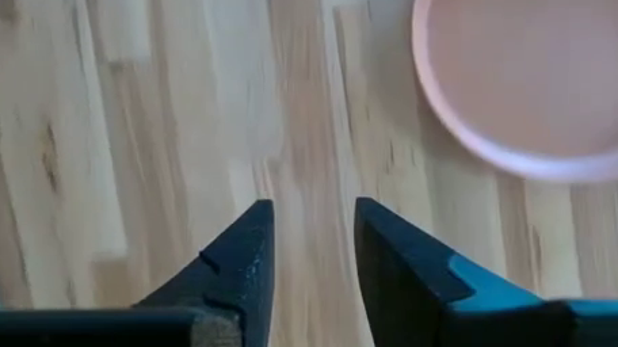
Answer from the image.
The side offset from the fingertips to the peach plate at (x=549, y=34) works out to 16.5 centimetres right.
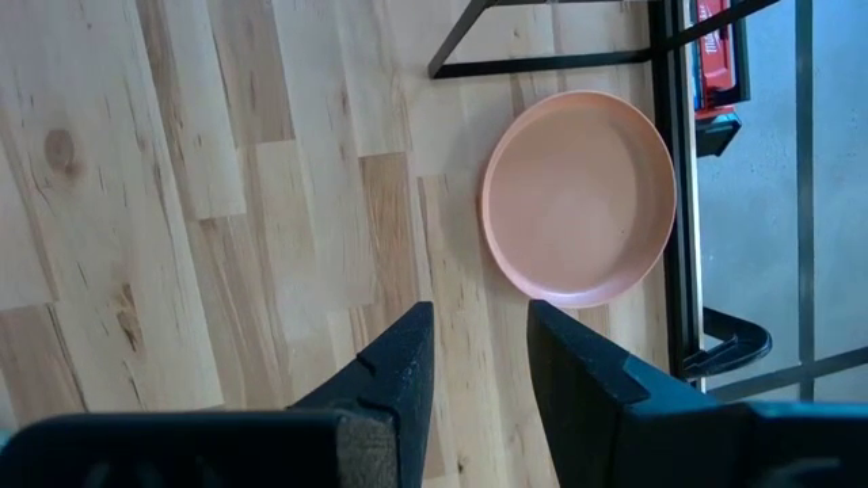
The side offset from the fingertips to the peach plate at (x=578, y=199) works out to 11.3 centimetres right.
